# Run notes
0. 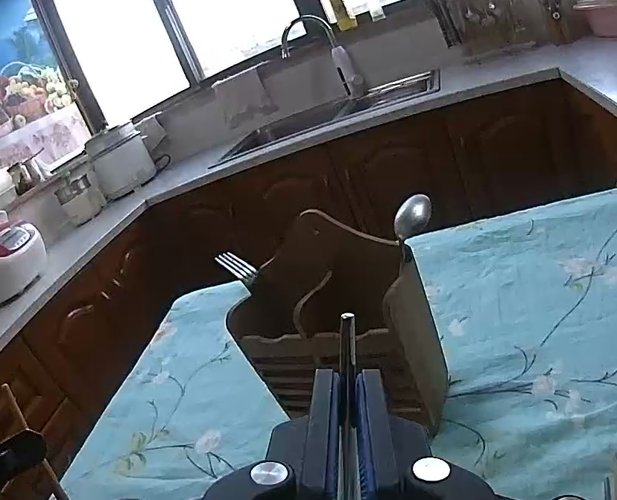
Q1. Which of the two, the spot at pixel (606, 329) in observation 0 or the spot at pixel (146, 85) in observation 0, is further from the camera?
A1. That's the spot at pixel (146, 85) in observation 0.

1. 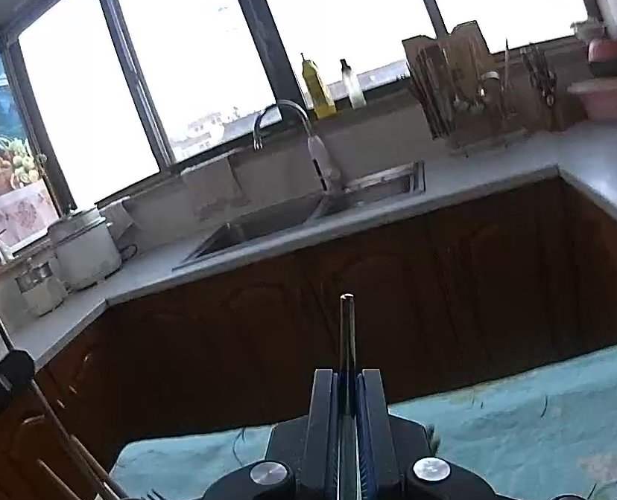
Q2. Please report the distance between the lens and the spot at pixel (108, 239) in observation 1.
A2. That's 71.3 inches.

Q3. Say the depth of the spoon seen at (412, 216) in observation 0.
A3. Its depth is about 13.0 inches.

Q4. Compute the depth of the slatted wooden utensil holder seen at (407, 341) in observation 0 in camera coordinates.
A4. About 12.2 inches from the camera.

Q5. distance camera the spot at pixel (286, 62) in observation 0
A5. Close to 69.6 inches.

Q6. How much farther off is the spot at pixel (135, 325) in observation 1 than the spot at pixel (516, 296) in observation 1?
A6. Close to 12.8 inches.

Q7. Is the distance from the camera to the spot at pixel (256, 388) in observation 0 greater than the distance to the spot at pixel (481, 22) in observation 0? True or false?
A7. False

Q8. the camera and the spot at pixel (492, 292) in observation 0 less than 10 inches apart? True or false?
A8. False

